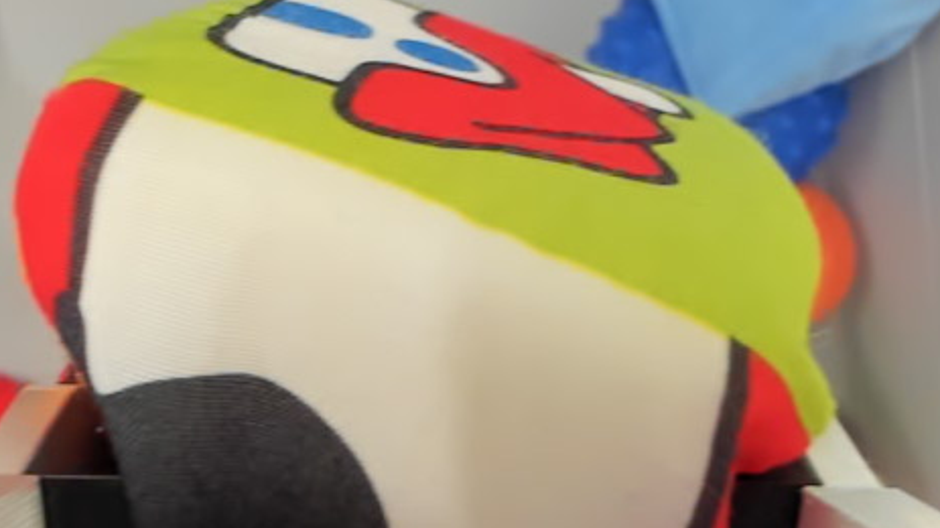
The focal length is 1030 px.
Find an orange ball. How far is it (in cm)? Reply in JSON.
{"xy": [839, 246], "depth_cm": 36.8}
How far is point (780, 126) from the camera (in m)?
0.319
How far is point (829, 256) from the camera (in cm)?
36.7
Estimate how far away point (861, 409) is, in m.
0.414
